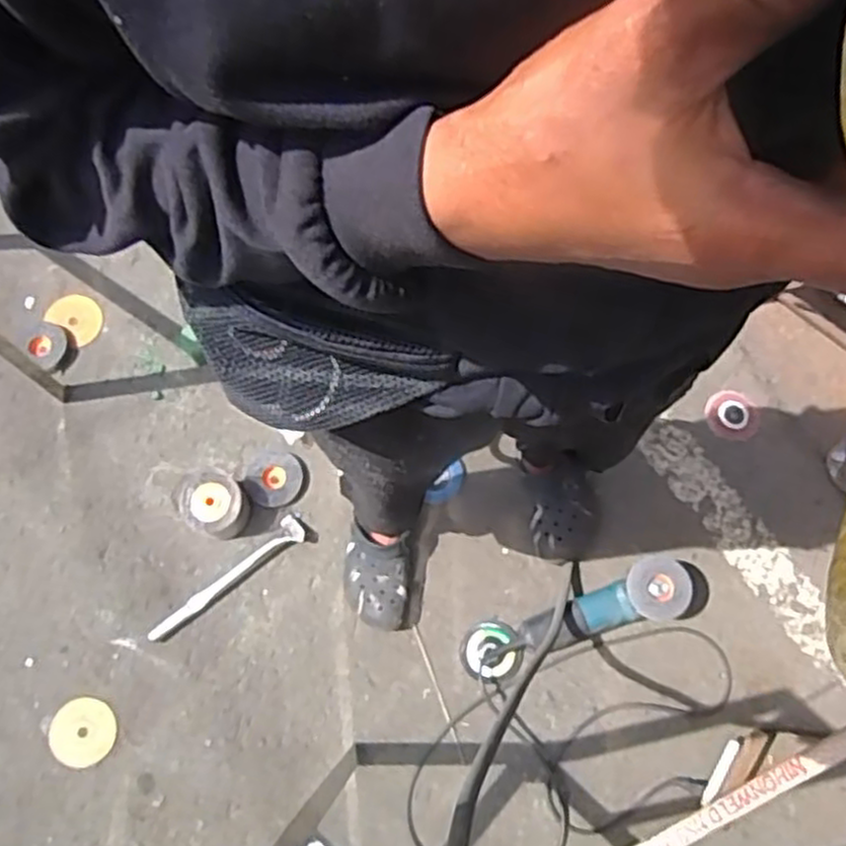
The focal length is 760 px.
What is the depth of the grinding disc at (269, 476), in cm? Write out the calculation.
Edge pixels: (239, 481), (308, 481)
Physical size ≈ 11.8 cm
Size in pixels = 308 − 239 = 69 px
Depth = focal length × physical size / size in pixels = 760 × 11.8 / 69 = 130.0 cm
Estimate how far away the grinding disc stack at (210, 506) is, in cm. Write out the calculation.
Edge pixels: (178, 506), (250, 506)
Physical size ≈ 11.9 cm
Size in pixels = 250 − 178 = 72 px
Depth = focal length × physical size / size in pixels = 760 × 11.9 / 72 = 125.6 cm
